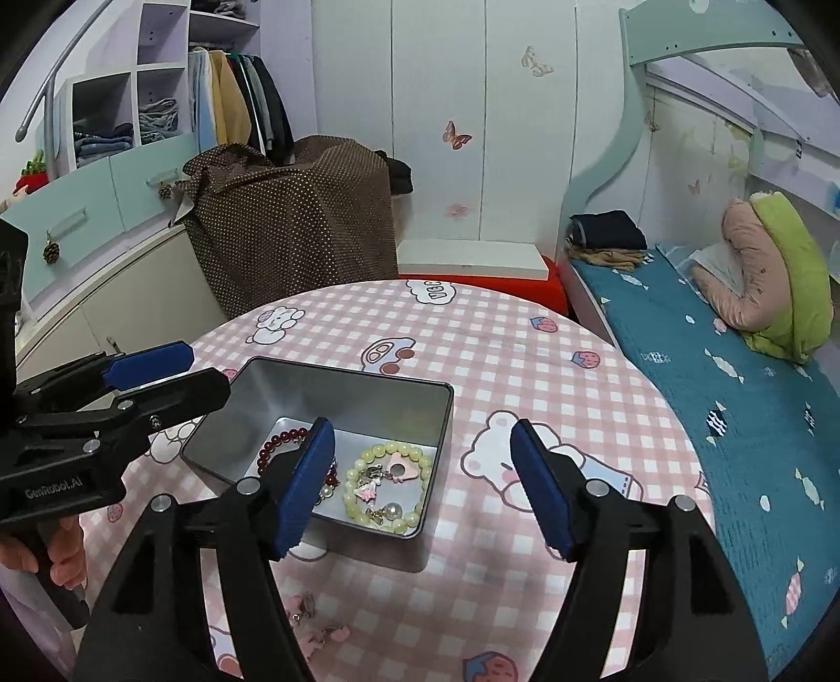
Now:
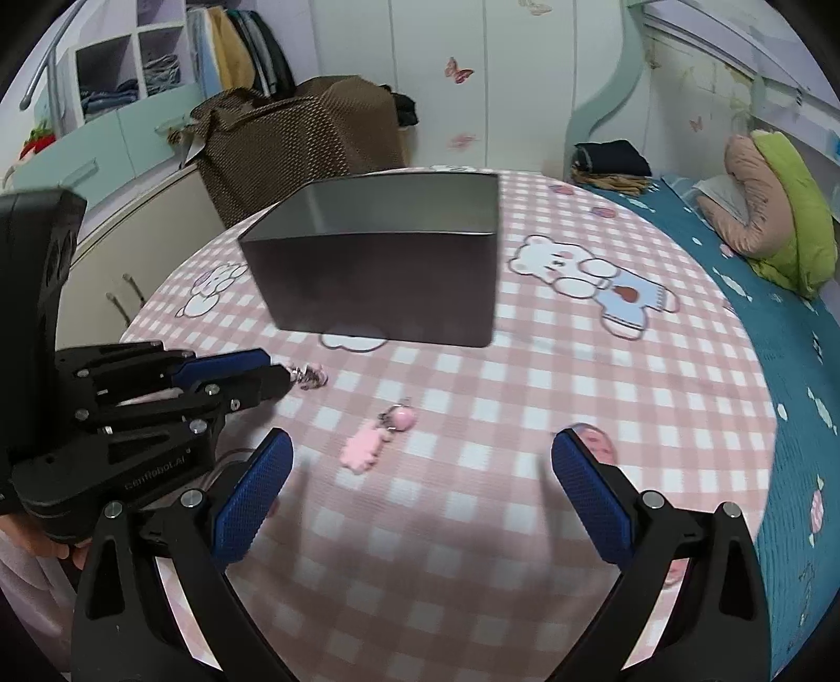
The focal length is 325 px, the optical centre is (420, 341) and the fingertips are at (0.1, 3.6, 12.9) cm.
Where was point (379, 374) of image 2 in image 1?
[319, 588]
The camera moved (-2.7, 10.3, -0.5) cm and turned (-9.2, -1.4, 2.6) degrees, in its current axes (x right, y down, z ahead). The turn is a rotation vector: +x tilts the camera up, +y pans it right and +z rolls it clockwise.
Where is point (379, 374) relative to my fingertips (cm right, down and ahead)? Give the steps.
Same point in image 1: (319, 588)
Lens distortion: too large to triangulate
Depth: about 16.9 cm
Right of the camera = (x - centre x) * depth / focal length = (379 - 420) * 16.9 / 325 = -2.1 cm
Down from the camera = (y - centre y) * depth / focal length = (374 - 341) * 16.9 / 325 = 1.7 cm
Offset = (right, down, depth) - fingertips = (-2.1, 1.7, 16.9) - (0.1, 3.6, 12.9) = (-2.2, -1.9, 4.0) cm
If I closed now, would that point be between the fingertips? no
